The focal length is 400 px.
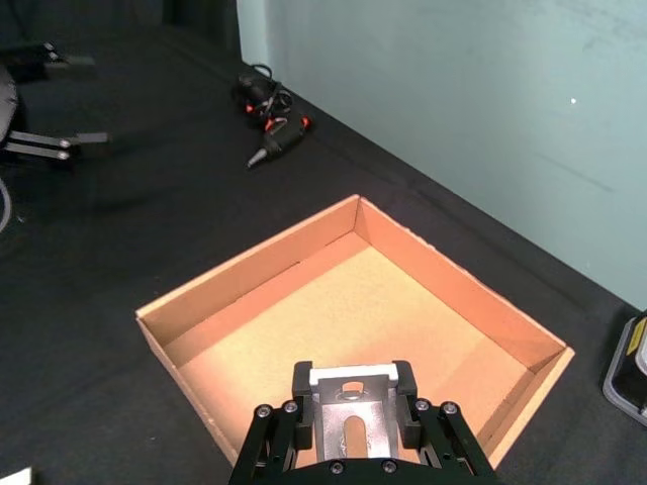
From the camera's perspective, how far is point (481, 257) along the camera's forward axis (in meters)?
0.37

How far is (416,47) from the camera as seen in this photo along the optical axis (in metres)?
0.69

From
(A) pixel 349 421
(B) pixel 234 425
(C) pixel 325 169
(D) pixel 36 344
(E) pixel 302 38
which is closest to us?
(A) pixel 349 421

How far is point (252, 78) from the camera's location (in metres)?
0.47

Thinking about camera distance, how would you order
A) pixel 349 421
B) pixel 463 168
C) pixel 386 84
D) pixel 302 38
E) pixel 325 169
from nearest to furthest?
pixel 349 421 → pixel 325 169 → pixel 463 168 → pixel 386 84 → pixel 302 38

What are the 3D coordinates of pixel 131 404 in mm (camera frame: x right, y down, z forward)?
(-118, 100, 244)

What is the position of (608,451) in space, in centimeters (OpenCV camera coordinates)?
(18.5, 13.5, 25.6)

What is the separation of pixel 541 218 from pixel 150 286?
60.9 centimetres

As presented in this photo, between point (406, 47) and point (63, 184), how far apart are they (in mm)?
594

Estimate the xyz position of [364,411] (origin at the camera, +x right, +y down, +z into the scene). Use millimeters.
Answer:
(16, 65, 152)

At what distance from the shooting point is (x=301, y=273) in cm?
33.1

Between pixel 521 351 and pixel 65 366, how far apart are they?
31.4cm

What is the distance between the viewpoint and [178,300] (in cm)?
25.9

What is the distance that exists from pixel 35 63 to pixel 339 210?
0.833ft

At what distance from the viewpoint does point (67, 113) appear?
1.517 feet

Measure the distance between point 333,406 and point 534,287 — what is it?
26.9 centimetres

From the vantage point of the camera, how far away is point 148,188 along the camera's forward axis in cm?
38.7

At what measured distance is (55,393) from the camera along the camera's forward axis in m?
0.24

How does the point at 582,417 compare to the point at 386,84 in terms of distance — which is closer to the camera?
the point at 582,417

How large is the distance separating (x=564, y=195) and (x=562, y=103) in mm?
139

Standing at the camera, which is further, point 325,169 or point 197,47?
point 197,47

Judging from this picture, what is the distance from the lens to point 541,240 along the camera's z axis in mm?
672

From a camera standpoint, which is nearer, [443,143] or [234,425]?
[234,425]
